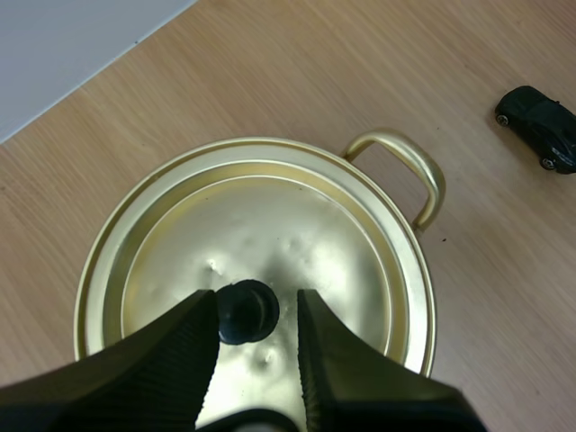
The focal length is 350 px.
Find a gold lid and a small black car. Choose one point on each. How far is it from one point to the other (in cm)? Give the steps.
Gold lid: at (271, 225), depth: about 17.7 cm
Small black car: at (539, 127), depth: about 22.5 cm
Offset across the image: about 18.2 cm
Depth offset = 22.5 - 17.7 = 4.8 cm
Distance = sqrt(offset across the image^2 + depth offset^2) = sqrt(18.2^2 + 4.8^2) = 18.8 cm
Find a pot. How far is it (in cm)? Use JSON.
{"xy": [409, 269], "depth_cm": 16.4}
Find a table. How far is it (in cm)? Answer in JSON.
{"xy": [315, 73], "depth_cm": 26.6}
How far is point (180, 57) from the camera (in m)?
0.279
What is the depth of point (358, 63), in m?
0.265
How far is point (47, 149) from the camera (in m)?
0.273
